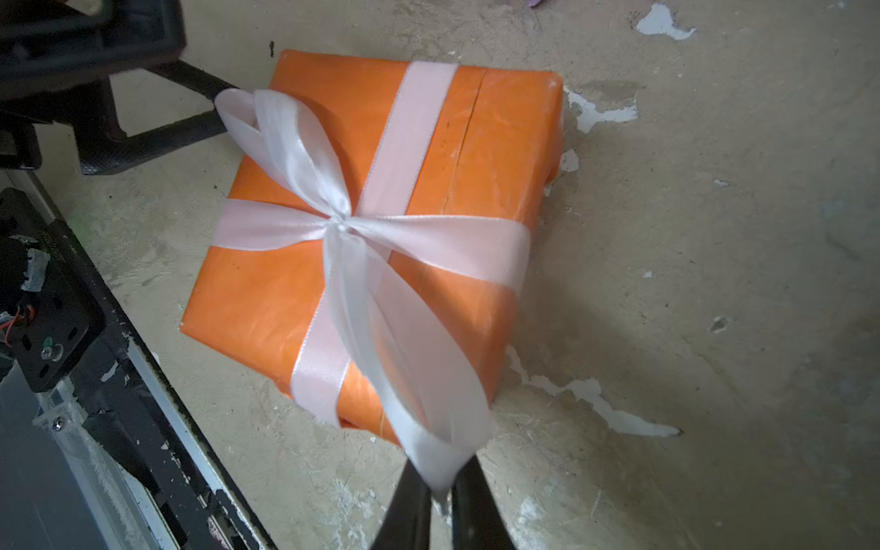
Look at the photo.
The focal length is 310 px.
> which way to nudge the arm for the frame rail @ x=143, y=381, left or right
Left.
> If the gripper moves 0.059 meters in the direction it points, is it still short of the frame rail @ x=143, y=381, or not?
Yes.
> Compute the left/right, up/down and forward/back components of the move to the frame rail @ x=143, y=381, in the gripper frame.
Left by 0.223 meters / down by 0.083 meters / forward by 0.109 meters.
